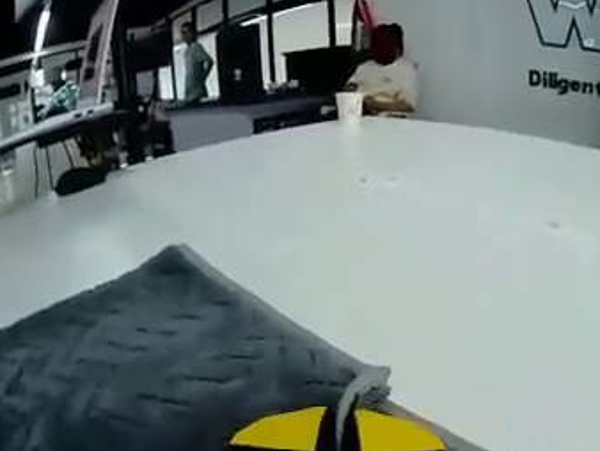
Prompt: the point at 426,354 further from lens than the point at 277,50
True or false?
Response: False

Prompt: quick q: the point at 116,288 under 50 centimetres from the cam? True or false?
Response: True

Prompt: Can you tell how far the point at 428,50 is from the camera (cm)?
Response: 242.7 centimetres

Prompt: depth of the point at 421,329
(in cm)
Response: 18.6 centimetres

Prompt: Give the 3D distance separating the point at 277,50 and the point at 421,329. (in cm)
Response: 477.9 centimetres

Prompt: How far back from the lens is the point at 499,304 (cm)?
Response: 19.7 centimetres

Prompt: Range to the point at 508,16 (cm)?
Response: 197.8 centimetres

